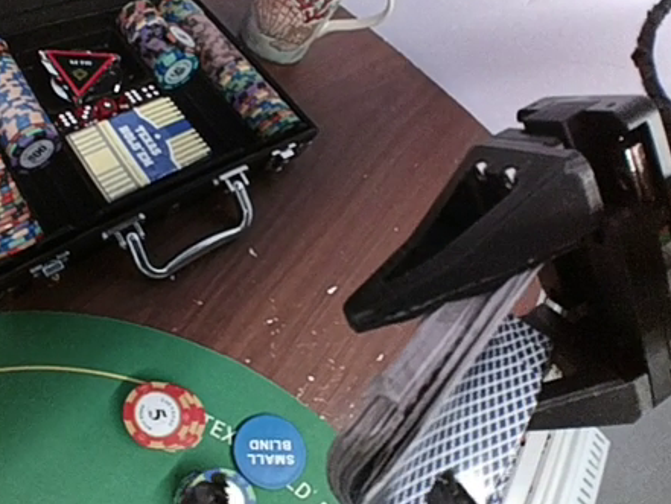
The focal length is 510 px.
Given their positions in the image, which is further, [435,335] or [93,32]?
[93,32]

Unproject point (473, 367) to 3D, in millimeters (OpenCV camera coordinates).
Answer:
(38, 31, 133)

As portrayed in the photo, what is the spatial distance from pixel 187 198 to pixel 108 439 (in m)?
0.176

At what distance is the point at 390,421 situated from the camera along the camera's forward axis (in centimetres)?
10.1

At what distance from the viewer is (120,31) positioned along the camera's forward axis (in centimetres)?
39.3

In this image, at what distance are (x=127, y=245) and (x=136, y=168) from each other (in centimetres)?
6.0

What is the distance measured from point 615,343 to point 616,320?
1.1 cm

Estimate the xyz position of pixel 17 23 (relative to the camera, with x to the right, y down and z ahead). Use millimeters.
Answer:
(-259, -185, 333)

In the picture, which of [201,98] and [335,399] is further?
[201,98]

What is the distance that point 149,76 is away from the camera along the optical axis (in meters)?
0.390

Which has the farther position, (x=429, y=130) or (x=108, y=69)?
(x=429, y=130)

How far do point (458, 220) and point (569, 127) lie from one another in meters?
0.047

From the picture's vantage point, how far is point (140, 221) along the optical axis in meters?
0.321

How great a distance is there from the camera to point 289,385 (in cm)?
34.3

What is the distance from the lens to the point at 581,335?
165 millimetres

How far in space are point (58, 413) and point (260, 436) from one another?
127 mm

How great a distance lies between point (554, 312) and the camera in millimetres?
182

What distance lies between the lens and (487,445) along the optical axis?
4.94 inches

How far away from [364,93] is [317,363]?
12.66 inches

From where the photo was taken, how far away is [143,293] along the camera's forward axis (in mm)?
325

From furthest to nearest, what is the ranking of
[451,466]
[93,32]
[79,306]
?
1. [93,32]
2. [79,306]
3. [451,466]

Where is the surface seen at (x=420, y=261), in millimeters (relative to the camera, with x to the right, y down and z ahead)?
(26, 3, 154)

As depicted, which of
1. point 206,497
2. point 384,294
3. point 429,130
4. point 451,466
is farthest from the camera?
point 429,130
